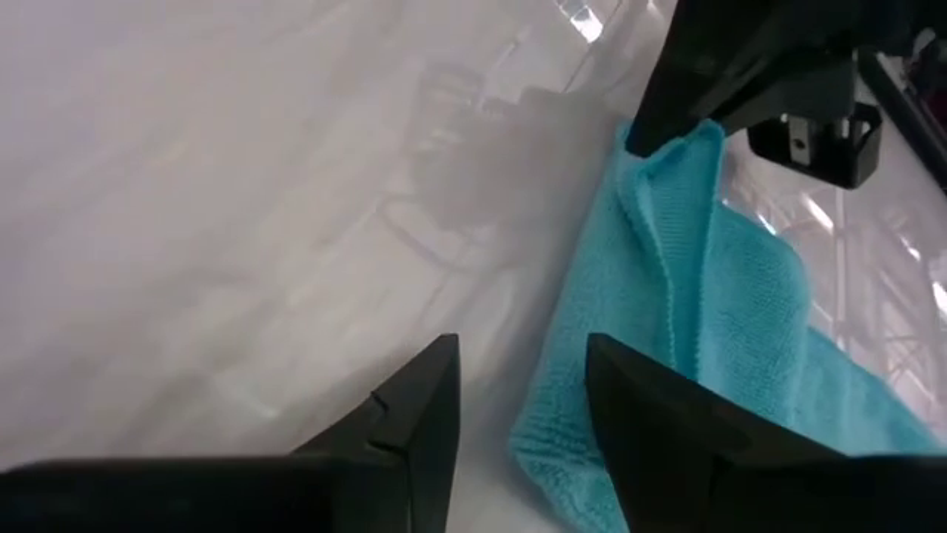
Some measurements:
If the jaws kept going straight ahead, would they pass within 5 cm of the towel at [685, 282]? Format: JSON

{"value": false}

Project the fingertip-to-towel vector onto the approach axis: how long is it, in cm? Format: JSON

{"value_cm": 6.0}

